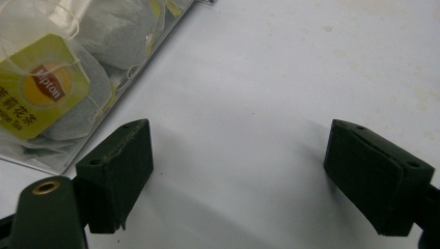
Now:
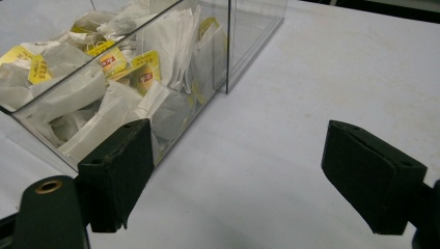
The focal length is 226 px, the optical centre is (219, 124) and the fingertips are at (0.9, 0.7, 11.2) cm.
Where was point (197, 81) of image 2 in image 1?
out of view
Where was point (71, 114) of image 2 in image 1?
out of view
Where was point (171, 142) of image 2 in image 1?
[131, 73]
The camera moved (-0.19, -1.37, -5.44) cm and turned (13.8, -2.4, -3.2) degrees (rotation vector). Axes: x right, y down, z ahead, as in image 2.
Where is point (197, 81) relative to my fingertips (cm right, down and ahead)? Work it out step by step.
Same point in image 1: out of view, so can't triangulate
Estimated depth: about 17.8 cm
Right of the camera = (x - centre x) * depth / focal length = (197 - 219) * 17.8 / 226 = -1.7 cm
Down from the camera = (y - centre y) * depth / focal length = (81 - 124) * 17.8 / 226 = -3.4 cm
Offset = (right, down, depth) - fingertips = (-1.7, -3.4, 17.8) - (0.9, 0.7, 11.2) = (-2.6, -4.1, 6.6) cm
Between the fingers? no
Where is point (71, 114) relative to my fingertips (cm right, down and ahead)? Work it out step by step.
Same point in image 1: out of view, so can't triangulate
Estimated depth: about 12.9 cm
Right of the camera = (x - centre x) * depth / focal length = (71 - 219) * 12.9 / 226 = -8.4 cm
Down from the camera = (y - centre y) * depth / focal length = (114 - 124) * 12.9 / 226 = -0.6 cm
Offset = (right, down, depth) - fingertips = (-8.4, -0.6, 12.9) - (0.9, 0.7, 11.2) = (-9.3, -1.3, 1.7) cm
Between the fingers? no
